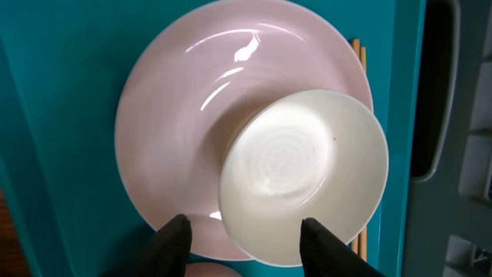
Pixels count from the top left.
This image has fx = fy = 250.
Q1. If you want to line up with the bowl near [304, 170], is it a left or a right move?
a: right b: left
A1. a

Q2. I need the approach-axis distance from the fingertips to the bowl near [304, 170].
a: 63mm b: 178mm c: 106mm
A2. c

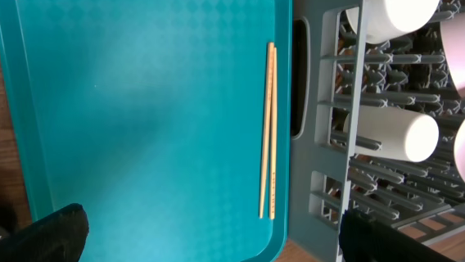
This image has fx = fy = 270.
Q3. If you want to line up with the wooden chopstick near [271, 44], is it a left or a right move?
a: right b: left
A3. a

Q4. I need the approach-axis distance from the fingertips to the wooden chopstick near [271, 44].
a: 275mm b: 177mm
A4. a

